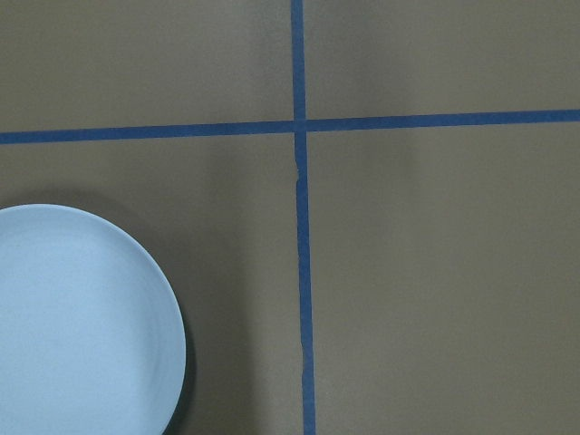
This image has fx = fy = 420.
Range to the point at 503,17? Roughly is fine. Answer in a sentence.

I'd say 14 inches.

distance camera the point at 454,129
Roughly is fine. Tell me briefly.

Depth: 14 inches.

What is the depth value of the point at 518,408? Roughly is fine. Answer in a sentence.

I'd say 14 inches.

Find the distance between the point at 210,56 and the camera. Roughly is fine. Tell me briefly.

Maybe 14 inches.

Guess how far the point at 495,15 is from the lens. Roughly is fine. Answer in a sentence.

The depth is 14 inches.

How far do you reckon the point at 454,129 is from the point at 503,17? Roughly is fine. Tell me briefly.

4 inches or so.

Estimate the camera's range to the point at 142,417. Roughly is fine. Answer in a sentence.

It's 14 inches away.

